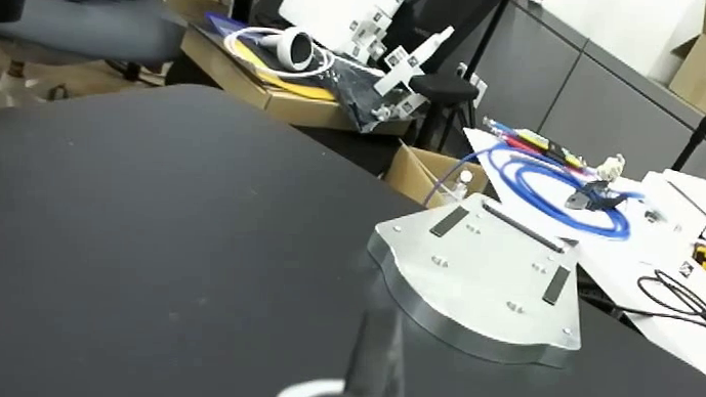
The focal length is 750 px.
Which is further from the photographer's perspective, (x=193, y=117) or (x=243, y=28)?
(x=243, y=28)

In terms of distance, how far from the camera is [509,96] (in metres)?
3.103

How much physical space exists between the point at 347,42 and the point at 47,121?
4.073 ft

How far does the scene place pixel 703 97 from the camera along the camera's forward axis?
7.628ft

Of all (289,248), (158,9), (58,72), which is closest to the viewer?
(289,248)

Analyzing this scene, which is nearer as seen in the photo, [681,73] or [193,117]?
[193,117]

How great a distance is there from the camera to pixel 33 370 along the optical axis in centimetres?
36.7

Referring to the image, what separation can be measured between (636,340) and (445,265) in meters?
0.212

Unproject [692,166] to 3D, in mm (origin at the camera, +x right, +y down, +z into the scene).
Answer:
(1072, -107, 2267)

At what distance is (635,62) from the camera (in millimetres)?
2584

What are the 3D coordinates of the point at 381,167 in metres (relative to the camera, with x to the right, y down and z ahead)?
(0.067, -0.069, 1.704)

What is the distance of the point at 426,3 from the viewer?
2071 millimetres

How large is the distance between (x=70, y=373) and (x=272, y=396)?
3.86 inches

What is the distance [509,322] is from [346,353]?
0.144 m

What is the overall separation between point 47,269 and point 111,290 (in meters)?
0.033

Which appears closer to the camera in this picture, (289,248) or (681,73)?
(289,248)

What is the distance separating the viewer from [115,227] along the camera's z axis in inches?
19.55

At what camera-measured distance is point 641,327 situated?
78.3cm

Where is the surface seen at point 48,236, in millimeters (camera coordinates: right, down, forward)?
(-171, 23, 462)

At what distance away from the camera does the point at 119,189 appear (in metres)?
0.538

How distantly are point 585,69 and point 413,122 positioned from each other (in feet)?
3.983

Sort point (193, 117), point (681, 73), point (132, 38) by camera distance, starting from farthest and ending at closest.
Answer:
point (681, 73) → point (132, 38) → point (193, 117)

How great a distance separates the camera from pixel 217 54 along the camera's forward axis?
169.4 centimetres
